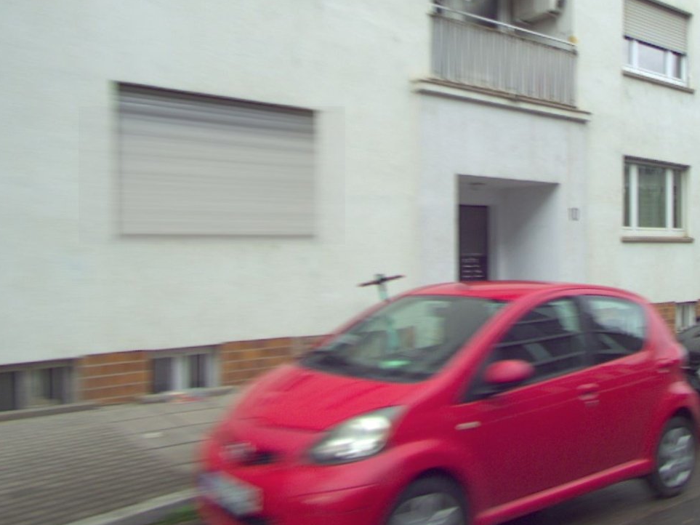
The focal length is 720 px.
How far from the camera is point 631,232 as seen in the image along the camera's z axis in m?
12.1

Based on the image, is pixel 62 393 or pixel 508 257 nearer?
pixel 62 393

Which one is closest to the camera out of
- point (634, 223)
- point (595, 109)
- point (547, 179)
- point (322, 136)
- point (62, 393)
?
point (62, 393)

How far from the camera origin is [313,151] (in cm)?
849

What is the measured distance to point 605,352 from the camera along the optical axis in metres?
4.47

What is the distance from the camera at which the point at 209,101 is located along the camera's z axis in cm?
782

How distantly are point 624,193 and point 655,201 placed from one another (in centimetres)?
162

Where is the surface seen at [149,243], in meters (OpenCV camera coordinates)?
(-1.95, -0.18, 7.39)

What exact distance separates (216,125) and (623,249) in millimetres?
7291

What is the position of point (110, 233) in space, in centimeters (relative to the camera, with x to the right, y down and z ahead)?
(-225, -27, 719)

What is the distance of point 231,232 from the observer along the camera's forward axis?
7.81m

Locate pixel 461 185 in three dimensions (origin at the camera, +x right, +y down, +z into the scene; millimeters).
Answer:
(1780, -1165, 11202)

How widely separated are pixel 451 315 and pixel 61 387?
3.87 m

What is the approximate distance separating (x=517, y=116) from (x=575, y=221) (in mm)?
1946

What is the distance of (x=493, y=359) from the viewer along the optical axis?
229 inches

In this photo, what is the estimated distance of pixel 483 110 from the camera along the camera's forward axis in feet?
32.4

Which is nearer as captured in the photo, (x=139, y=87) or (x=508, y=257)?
(x=139, y=87)

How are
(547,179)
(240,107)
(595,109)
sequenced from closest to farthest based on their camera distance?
(240,107), (547,179), (595,109)

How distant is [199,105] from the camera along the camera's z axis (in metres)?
7.76

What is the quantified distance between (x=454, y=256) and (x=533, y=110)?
8.53ft

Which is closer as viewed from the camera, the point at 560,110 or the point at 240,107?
the point at 240,107

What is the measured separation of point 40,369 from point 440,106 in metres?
5.54

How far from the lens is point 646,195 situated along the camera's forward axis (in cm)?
1281
